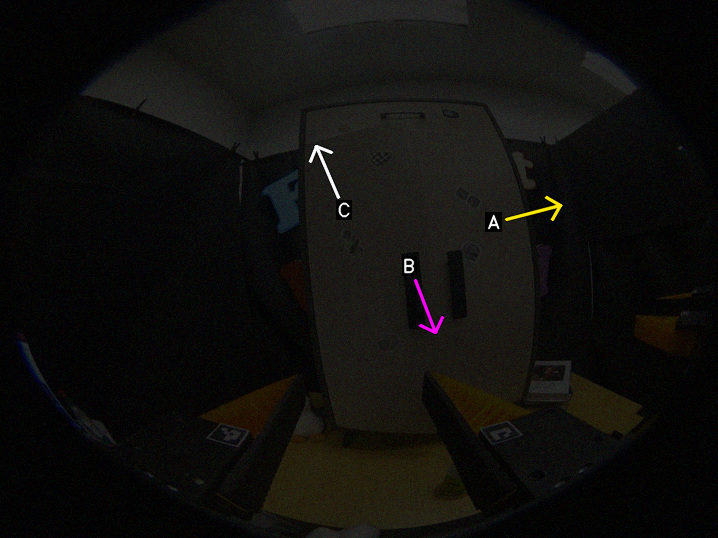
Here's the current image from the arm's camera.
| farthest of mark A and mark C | mark A |
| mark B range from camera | 0.420 meters |
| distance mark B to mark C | 0.545 meters |
